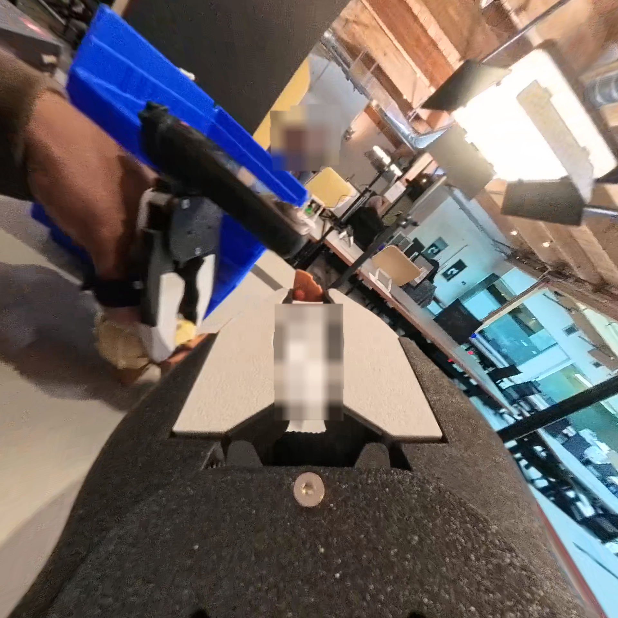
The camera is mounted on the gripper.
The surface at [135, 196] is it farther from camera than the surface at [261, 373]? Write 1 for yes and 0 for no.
1
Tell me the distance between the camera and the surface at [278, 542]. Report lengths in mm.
It's about 43 mm away.
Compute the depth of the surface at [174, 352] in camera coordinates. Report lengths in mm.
Roughly 237 mm from the viewpoint.
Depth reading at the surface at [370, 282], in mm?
1880 mm from the camera.
